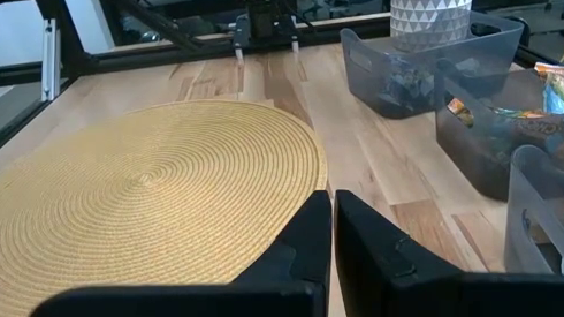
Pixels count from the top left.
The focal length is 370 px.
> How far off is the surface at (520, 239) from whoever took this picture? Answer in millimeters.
224
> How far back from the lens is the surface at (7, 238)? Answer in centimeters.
33.6
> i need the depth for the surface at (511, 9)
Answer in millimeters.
3565
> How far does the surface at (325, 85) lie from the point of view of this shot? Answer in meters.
0.545
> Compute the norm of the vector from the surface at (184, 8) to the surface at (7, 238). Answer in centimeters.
83.1
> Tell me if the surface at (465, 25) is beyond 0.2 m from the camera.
Yes
